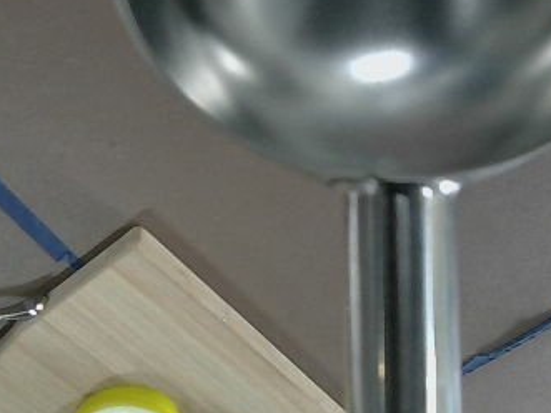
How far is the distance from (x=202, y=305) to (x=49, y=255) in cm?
8.0

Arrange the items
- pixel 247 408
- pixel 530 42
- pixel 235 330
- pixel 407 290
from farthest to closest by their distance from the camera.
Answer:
pixel 247 408 → pixel 235 330 → pixel 530 42 → pixel 407 290

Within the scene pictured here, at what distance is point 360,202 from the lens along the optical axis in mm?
111

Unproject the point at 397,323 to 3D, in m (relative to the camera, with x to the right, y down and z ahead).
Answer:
(0.017, 0.016, 0.105)

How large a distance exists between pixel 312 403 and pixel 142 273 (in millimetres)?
128

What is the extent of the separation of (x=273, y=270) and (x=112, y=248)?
0.273 ft

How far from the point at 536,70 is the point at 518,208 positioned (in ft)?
0.951

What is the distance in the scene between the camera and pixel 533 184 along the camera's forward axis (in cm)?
39.4

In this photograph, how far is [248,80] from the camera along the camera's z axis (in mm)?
127

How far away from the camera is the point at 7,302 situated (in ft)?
1.335

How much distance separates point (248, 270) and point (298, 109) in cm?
28.8

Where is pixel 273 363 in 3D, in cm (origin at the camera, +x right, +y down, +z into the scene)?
(-0.1, 8.5, 41.9)

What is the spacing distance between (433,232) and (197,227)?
29.2 centimetres

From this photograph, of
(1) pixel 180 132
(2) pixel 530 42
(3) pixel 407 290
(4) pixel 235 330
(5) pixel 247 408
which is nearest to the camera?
(3) pixel 407 290

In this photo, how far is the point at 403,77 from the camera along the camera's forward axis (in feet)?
0.402

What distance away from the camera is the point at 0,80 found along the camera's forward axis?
34.8 cm

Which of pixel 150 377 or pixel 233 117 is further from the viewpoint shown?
pixel 150 377

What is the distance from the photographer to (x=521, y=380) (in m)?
0.461

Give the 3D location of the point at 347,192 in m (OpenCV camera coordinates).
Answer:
(0.011, -0.002, 0.115)

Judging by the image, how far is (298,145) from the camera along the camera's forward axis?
0.406 ft

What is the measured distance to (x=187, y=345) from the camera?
0.407 metres

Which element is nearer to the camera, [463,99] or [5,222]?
[463,99]

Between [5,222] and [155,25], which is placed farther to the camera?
[5,222]
